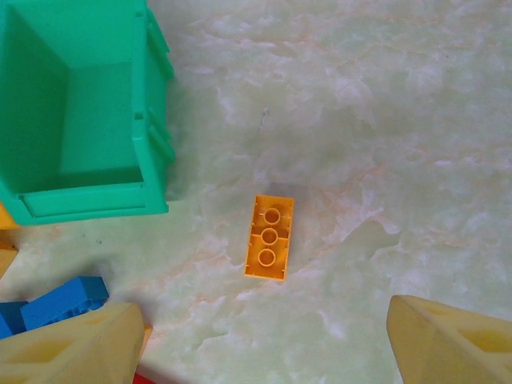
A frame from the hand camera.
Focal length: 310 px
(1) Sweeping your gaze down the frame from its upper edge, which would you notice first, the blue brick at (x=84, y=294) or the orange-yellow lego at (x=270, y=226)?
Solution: the orange-yellow lego
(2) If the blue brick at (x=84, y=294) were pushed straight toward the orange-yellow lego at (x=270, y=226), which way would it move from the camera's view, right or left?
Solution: right
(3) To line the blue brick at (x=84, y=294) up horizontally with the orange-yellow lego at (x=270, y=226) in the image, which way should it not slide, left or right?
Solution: left
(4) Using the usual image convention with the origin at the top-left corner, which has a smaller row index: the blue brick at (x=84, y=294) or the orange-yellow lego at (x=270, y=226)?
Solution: the orange-yellow lego
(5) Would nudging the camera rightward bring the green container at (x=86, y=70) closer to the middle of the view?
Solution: no
